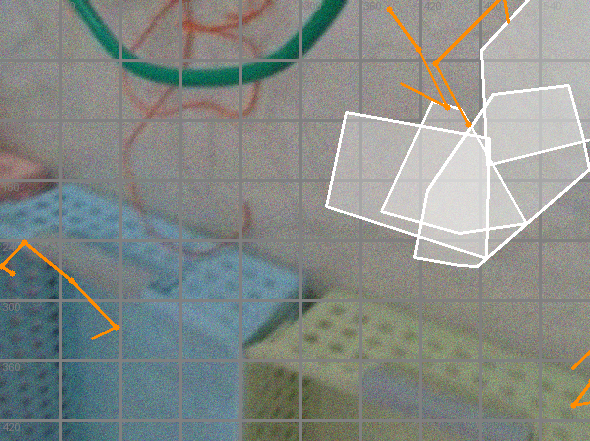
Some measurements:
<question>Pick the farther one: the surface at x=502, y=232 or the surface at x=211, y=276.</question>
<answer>The surface at x=211, y=276 sits farther back.</answer>
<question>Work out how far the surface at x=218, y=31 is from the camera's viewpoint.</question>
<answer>I'd say 15.2 inches.</answer>
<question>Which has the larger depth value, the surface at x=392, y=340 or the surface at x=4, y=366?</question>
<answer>the surface at x=4, y=366</answer>
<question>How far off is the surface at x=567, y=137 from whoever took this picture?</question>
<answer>Roughly 12.4 inches from the viewpoint.</answer>
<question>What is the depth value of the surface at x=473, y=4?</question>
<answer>It's roughly 12.3 inches from the lens.</answer>
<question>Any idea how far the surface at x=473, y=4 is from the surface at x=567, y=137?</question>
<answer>3.0 inches or so.</answer>
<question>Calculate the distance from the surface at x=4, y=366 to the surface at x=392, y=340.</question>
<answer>Roughly 11.4 inches.</answer>
